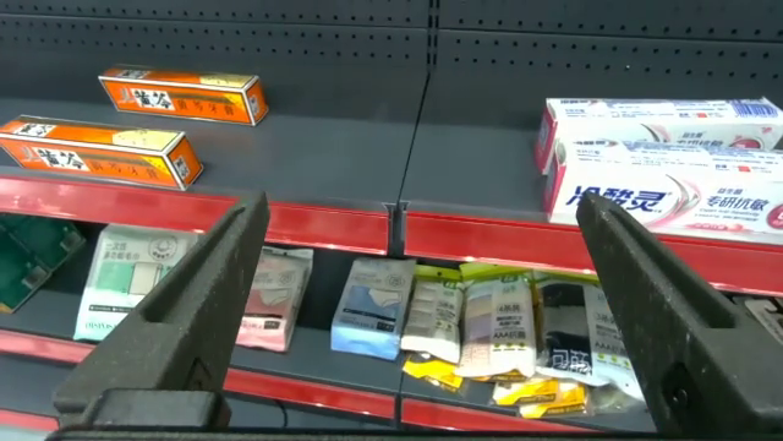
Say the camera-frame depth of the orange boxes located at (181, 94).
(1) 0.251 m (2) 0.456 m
2
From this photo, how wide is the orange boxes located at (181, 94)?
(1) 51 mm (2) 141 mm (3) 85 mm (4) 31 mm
1
